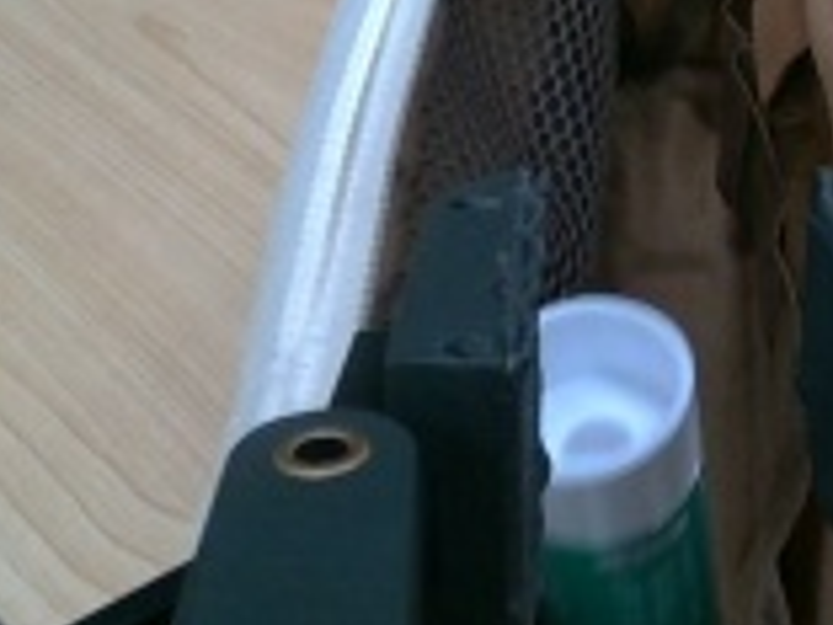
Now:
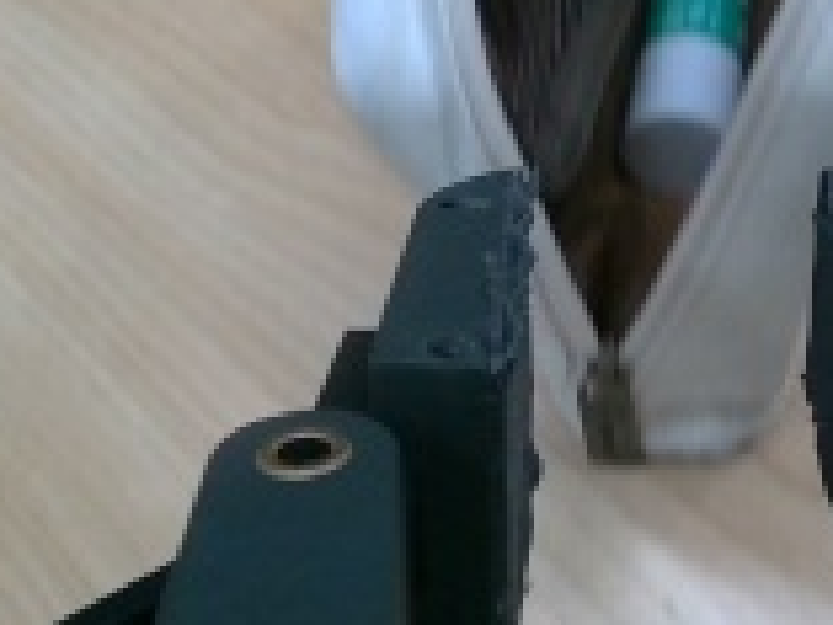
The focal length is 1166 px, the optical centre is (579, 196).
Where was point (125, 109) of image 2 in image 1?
out of view
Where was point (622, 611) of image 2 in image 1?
out of view
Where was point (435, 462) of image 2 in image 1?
on the gripper
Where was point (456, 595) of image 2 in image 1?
on the gripper
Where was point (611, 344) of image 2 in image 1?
out of view
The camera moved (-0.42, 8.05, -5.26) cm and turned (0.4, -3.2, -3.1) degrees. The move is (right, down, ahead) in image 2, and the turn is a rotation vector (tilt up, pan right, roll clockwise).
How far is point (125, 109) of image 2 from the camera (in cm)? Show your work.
In image 1: out of view, so can't triangulate
Estimated depth ≈ 30.9 cm
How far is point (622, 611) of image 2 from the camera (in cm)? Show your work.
In image 1: out of view, so can't triangulate
Estimated depth ≈ 19.9 cm
